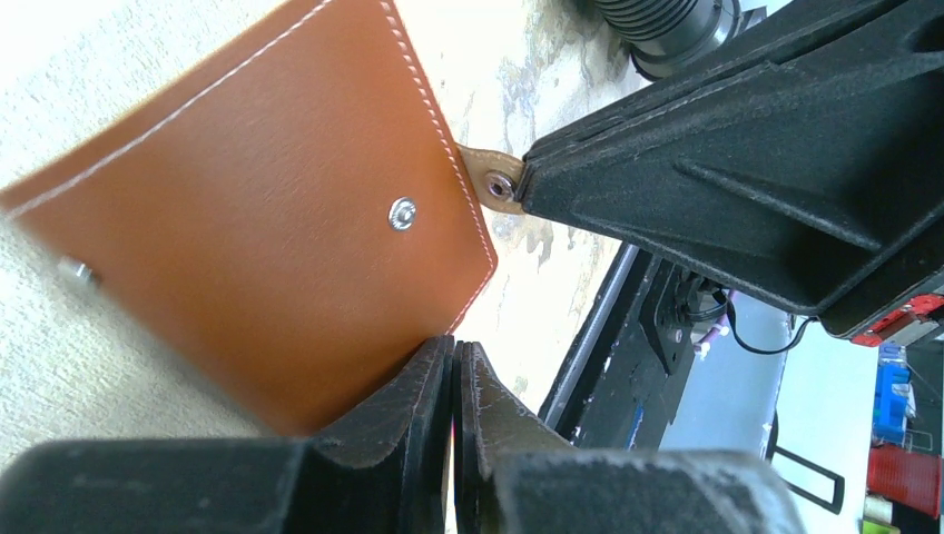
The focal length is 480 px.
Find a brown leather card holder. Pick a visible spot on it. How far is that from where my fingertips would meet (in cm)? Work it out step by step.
Where the fingertips would meet: at (453, 350), depth ~ 14.8 cm
Brown leather card holder: at (220, 205), depth ~ 9.0 cm
Forward = object depth - fingertip depth = 9.0 - 14.8 = -5.8 cm
Right of the fingertips ~ -4.1 cm
Down from the fingertips ~ -3.7 cm
Total distance = sqrt(forward**2 + right**2 + down**2) = sqrt((-5.8)**2 + (-4.1)**2 + (-3.7)**2) = 8.0 cm
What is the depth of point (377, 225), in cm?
11.6
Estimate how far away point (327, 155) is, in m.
0.104
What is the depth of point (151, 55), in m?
0.096
